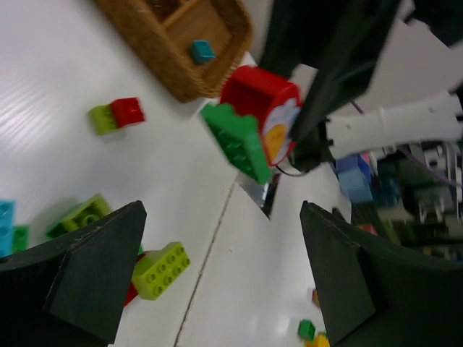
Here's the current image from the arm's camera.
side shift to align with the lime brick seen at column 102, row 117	left: 0.145 metres
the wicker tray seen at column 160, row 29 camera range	0.371 metres
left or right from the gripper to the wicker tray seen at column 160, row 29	left
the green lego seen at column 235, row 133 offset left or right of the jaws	right: 0.008 metres
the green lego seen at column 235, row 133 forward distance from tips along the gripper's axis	0.022 metres
